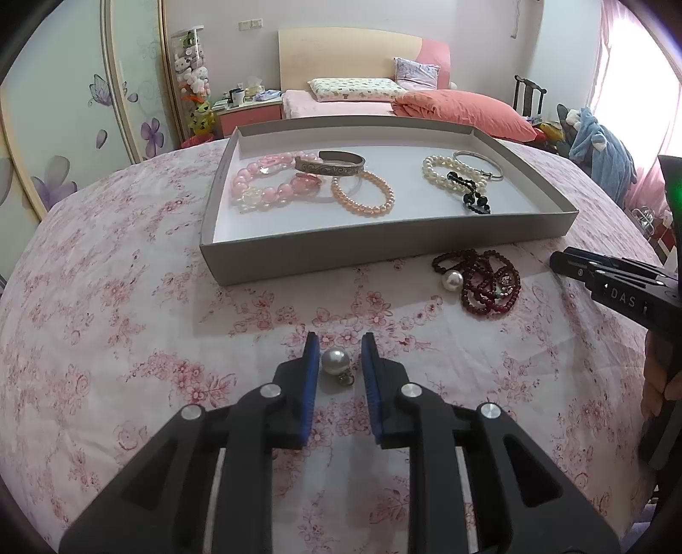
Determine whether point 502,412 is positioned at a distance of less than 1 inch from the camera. no
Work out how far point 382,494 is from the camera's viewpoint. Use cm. around 8.3 centimetres
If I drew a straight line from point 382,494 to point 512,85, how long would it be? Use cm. around 341.8 centimetres
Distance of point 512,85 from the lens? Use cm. around 182.7 centimetres
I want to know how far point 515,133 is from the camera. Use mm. around 986 millimetres
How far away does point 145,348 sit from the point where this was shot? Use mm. around 119 millimetres
